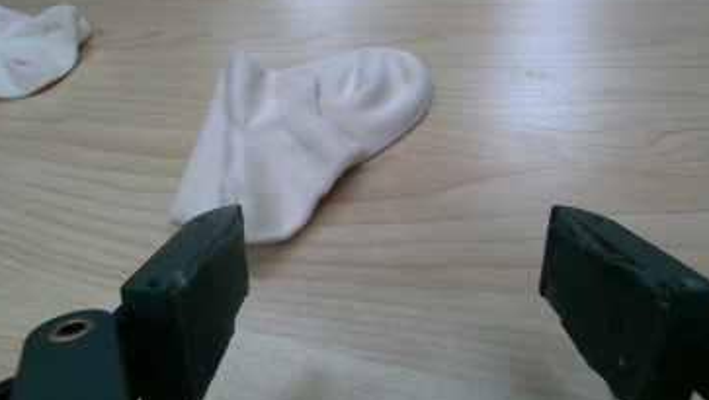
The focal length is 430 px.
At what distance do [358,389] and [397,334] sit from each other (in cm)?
1.9

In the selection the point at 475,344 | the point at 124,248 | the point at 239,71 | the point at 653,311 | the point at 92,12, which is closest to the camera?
the point at 653,311

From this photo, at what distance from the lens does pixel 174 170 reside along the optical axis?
0.616ft

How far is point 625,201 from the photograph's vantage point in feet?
0.463

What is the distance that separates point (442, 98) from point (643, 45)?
101 mm

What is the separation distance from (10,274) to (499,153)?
0.631ft

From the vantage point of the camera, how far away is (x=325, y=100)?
19.0 cm

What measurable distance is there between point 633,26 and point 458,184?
14.1 cm

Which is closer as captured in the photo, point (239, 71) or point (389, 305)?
point (389, 305)

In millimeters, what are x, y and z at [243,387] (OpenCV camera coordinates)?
(-31, 53, 118)

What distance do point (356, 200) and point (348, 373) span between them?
65mm

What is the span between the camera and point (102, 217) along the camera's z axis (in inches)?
6.86

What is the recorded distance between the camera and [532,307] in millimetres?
122

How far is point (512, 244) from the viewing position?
13.7 centimetres

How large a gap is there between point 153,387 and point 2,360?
10.8 cm

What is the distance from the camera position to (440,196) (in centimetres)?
15.5

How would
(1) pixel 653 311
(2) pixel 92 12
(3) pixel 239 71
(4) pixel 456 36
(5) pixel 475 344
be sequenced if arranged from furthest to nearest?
(2) pixel 92 12 → (4) pixel 456 36 → (3) pixel 239 71 → (5) pixel 475 344 → (1) pixel 653 311

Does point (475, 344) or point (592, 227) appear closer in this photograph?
point (592, 227)

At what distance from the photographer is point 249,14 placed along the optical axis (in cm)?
28.9

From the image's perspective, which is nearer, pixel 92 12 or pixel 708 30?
pixel 708 30

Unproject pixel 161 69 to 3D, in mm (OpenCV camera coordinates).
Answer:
(-115, -78, 254)

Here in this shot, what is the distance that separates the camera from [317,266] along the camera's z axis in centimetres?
14.2

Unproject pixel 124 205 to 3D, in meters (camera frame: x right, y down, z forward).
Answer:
(-0.096, 0.003, 0.177)
